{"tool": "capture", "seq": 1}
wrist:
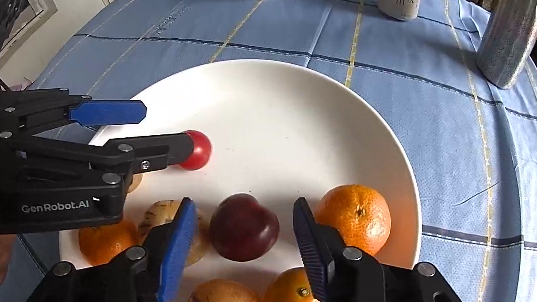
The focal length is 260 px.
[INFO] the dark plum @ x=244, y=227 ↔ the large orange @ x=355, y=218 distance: 0.058 metres
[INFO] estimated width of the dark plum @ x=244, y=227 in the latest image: 0.036 metres
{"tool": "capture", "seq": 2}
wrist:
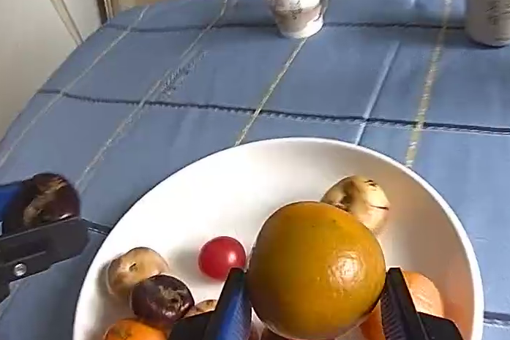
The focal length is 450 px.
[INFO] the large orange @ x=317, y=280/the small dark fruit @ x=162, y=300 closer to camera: the large orange
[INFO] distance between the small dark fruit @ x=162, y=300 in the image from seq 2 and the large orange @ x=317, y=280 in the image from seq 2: 0.178 metres
